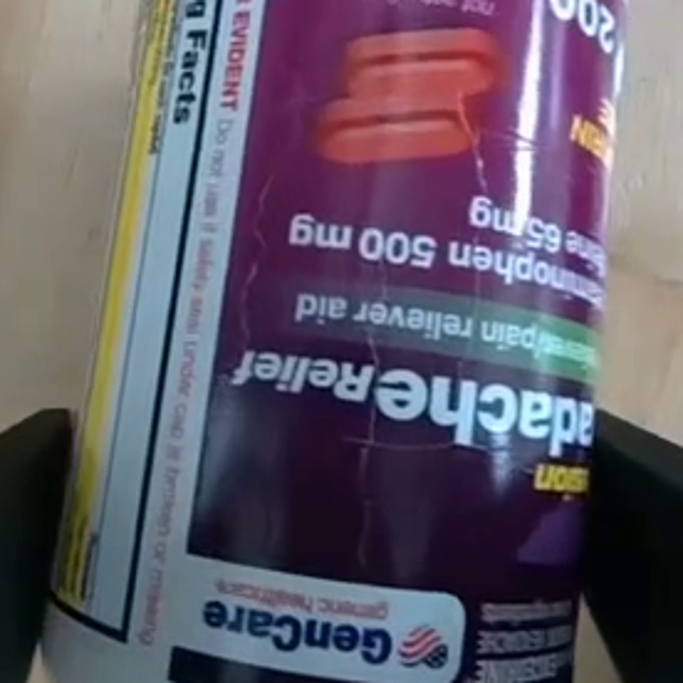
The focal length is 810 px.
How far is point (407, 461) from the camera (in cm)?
7.3
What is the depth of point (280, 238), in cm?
7.7
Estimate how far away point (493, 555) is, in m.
0.07
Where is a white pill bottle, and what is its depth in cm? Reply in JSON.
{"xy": [317, 565], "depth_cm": 7.2}
